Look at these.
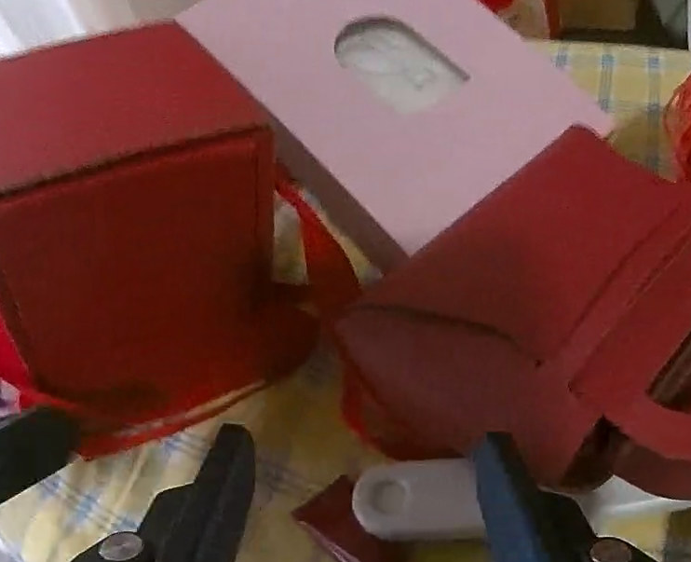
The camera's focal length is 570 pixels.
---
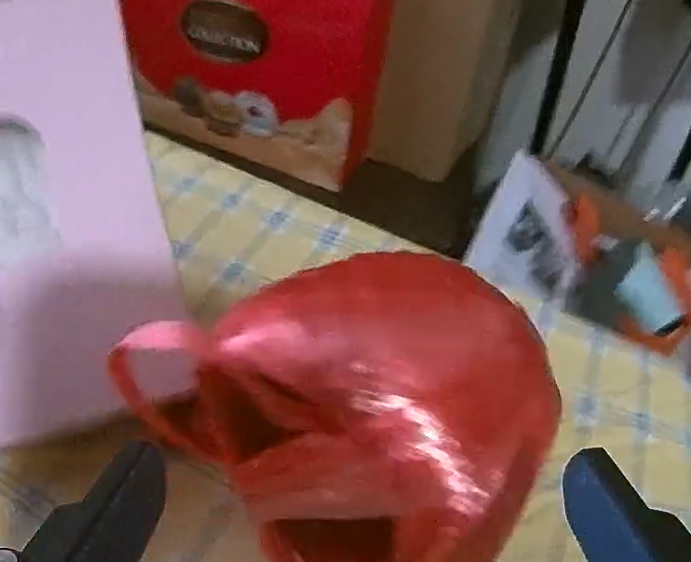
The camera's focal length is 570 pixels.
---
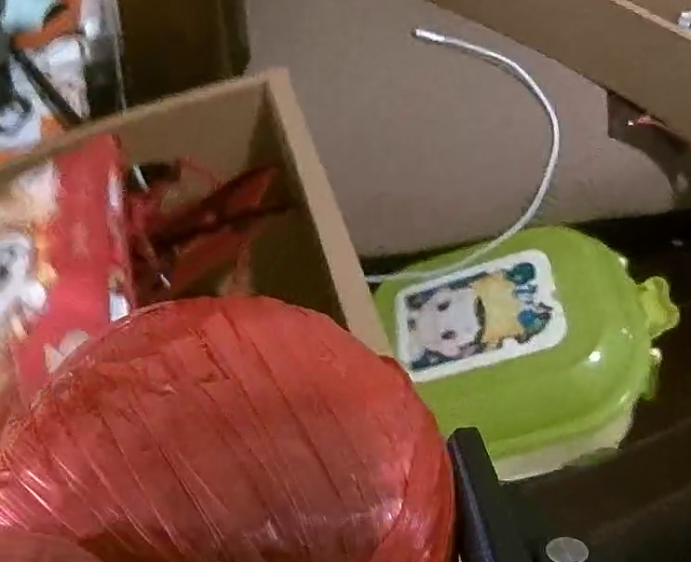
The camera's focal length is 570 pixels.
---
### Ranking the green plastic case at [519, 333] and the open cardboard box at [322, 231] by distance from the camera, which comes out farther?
the green plastic case

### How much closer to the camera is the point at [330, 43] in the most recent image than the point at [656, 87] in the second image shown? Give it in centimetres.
30.6 cm

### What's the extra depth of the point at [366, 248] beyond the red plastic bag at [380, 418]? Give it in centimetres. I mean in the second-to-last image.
16.9 cm

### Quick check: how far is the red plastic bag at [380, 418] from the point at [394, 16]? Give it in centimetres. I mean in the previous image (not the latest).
56.0 cm

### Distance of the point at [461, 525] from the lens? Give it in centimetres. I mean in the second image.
11.7 cm

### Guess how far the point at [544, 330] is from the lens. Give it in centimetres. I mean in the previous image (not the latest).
26.7 cm

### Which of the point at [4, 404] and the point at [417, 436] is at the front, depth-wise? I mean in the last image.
the point at [417, 436]

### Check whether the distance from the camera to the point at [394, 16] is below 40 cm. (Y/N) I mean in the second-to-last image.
N

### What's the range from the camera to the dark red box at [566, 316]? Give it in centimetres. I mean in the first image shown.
14.0 cm

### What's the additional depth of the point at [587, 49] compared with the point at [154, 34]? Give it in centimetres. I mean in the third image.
9.2 cm

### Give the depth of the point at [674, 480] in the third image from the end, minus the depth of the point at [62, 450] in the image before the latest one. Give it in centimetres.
-7.0 cm

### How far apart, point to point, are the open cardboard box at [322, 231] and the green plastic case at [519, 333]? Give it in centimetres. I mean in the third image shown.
26.2 cm

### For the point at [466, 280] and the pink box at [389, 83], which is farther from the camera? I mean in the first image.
the pink box at [389, 83]

